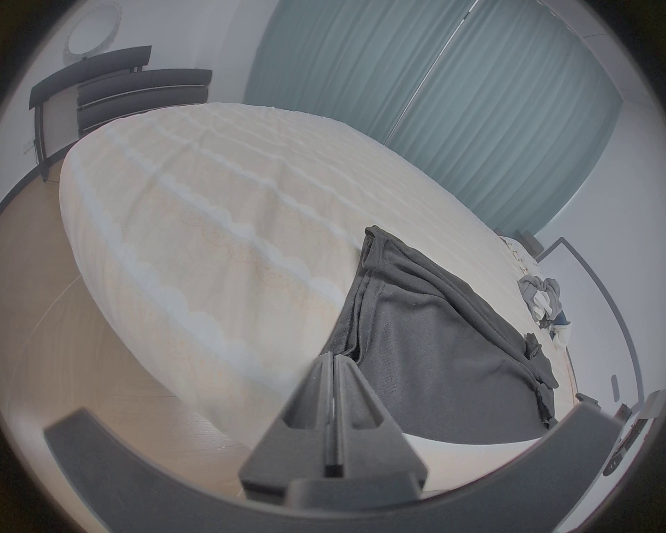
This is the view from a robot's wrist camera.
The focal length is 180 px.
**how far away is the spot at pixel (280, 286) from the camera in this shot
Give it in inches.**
The spot at pixel (280, 286) appears at a camera distance of 5.0 inches.

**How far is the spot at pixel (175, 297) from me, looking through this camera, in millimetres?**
The camera sees the spot at pixel (175, 297) at a depth of 89 millimetres.

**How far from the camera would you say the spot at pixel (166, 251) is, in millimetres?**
Measured from the camera, the spot at pixel (166, 251) is 100 millimetres away.

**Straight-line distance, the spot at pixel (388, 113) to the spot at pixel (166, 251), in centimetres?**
The estimated distance from the spot at pixel (166, 251) to the spot at pixel (388, 113) is 177.2 centimetres.

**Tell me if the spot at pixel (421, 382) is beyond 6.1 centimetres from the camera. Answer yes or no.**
Yes

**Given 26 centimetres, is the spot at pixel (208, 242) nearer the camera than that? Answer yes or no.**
Yes

